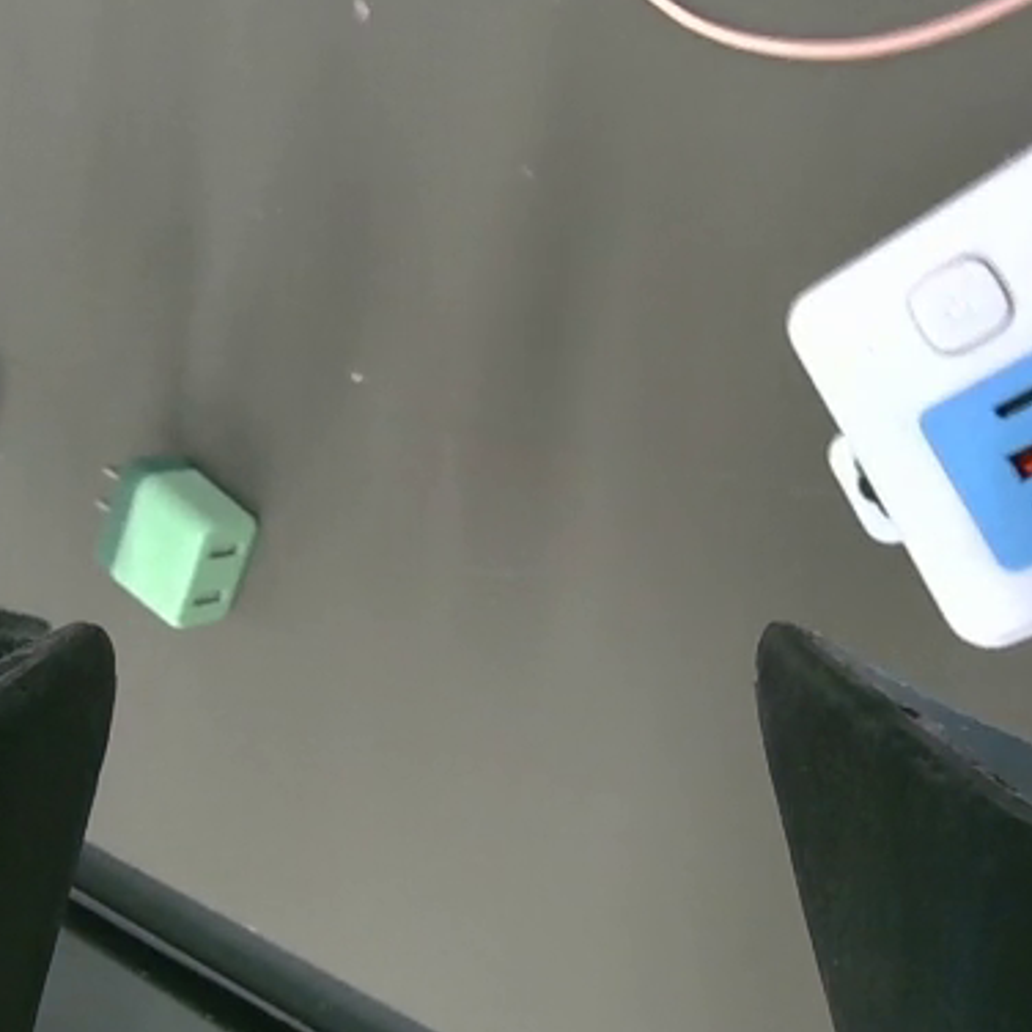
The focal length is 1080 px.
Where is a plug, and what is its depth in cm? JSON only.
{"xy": [177, 542], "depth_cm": 33.7}
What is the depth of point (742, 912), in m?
0.26
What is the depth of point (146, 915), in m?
0.41
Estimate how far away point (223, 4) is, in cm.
34.4
